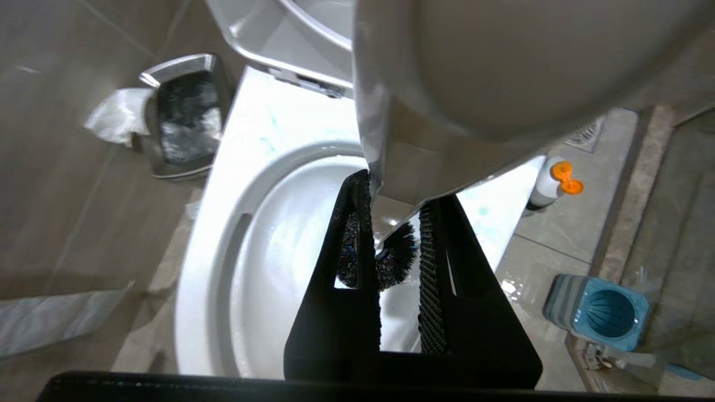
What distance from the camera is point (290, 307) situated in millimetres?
574

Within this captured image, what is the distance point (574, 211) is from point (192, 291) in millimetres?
771

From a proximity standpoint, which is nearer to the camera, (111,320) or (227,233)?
(227,233)

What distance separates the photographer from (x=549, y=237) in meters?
0.791

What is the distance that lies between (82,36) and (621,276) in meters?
1.058

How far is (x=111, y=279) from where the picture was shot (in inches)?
31.30

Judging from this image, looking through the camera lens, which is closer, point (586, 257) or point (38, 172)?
point (38, 172)

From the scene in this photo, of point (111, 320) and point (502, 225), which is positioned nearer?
point (502, 225)

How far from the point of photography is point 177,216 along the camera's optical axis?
0.917 metres

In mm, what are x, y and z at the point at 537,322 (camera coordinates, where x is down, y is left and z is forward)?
(266, -385, 764)

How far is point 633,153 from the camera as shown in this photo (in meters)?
0.763

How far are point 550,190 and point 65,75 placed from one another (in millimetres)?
801

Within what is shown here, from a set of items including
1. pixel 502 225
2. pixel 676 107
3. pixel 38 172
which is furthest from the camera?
pixel 676 107

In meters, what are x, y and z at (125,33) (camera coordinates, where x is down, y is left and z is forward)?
(-0.285, 0.403, 0.622)

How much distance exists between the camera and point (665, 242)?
0.726 meters

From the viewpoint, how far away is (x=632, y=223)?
28.35 inches

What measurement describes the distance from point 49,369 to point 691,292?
1.306m

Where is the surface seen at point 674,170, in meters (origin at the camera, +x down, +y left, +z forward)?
(-0.056, -0.648, 0.727)

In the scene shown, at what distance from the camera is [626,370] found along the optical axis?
23.74 inches

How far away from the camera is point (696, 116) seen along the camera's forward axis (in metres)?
0.676

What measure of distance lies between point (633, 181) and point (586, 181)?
0.088 m

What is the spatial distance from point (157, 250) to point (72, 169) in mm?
326

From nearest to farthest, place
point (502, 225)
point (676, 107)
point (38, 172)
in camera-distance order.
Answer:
point (502, 225)
point (38, 172)
point (676, 107)
